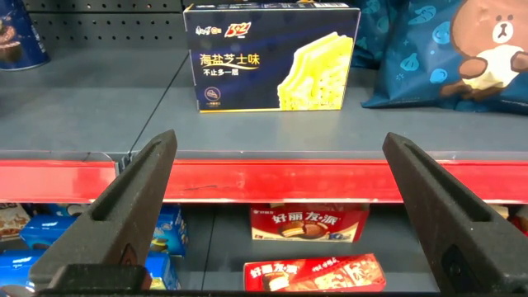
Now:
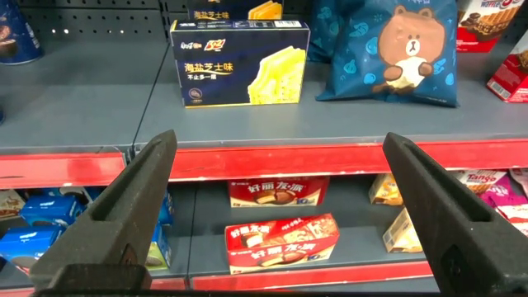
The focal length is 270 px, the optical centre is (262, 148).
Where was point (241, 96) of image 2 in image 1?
[268, 98]
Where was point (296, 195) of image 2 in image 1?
[329, 229]
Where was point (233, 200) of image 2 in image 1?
[254, 231]
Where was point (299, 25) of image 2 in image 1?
[345, 5]
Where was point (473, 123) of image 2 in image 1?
out of view
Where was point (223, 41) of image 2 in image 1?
[248, 25]
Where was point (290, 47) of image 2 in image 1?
[334, 34]
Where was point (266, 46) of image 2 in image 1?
[302, 33]
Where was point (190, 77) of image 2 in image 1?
[206, 72]
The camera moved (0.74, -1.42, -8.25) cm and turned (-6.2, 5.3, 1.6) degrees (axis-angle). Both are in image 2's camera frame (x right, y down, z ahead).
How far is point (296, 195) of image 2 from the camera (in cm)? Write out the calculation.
In image 1: (329, 229)
Lens distortion: small
Corrected for the turn = (329, 229) rotated by (6.2, -5.3, -1.6) degrees = (303, 195)
Parallax in x = 303 - 296 = 7 px, too small to triangulate
Depth by eye ≈ 72.7 cm
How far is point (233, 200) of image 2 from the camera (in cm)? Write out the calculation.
In image 1: (254, 231)
Lens distortion: small
Corrected for the turn = (254, 231) rotated by (6.2, -5.3, -1.6) degrees = (231, 201)
Parallax in x = 231 - 233 = -2 px, too small to triangulate
Depth by eye ≈ 72.3 cm
